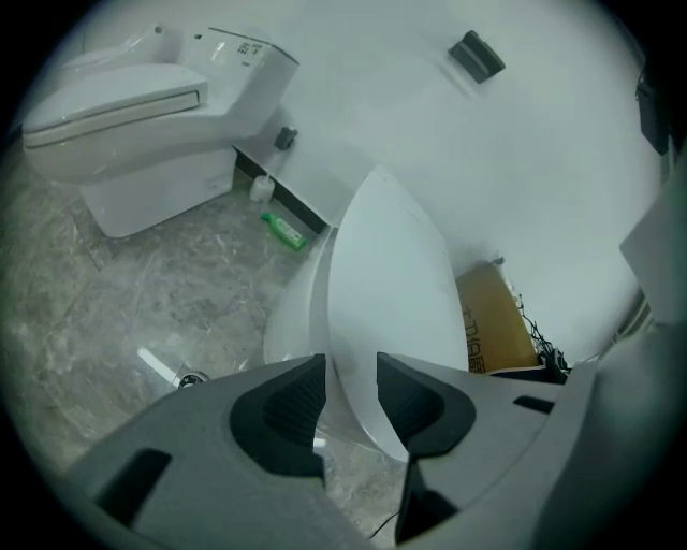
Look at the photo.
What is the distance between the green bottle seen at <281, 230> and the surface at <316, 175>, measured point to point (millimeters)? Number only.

302

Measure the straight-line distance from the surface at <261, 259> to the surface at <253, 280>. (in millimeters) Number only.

102

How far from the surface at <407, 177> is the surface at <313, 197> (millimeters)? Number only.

444

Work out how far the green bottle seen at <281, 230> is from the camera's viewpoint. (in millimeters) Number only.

696

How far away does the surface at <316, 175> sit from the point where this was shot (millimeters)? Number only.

679

